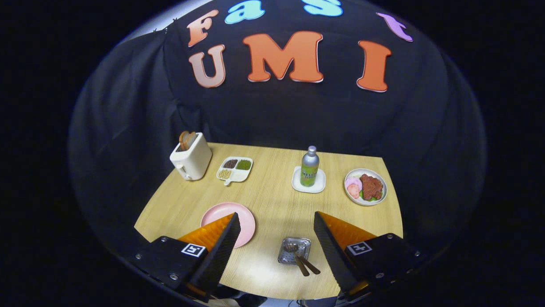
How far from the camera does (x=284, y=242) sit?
340mm

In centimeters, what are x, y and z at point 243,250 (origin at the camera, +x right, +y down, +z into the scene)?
(-9.1, 33.3, 33.9)

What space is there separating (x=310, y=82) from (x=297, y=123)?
249mm

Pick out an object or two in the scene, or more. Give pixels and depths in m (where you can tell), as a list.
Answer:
- white divided dish (235, 169): 0.640 m
- pink plate (246, 225): 0.417 m
- wire cutlery holder (293, 248)
- green bottle (309, 167): 0.460 m
- wooden table (273, 200): 0.508 m
- cream toaster (190, 156): 0.534 m

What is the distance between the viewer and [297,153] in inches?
28.88

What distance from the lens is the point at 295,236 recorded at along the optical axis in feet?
1.23

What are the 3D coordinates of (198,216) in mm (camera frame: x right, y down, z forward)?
(-279, 269, 445)

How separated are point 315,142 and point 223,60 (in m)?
0.71

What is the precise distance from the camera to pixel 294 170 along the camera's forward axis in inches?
24.41

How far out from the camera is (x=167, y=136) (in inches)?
35.13

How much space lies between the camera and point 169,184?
1.942 ft

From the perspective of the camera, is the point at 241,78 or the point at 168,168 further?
the point at 168,168

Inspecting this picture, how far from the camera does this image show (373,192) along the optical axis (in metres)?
0.43

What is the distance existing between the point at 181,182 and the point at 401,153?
121.2 centimetres

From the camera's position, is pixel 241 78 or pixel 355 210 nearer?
pixel 355 210

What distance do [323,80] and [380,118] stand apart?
35.1 centimetres

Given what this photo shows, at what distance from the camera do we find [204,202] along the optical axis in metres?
0.51
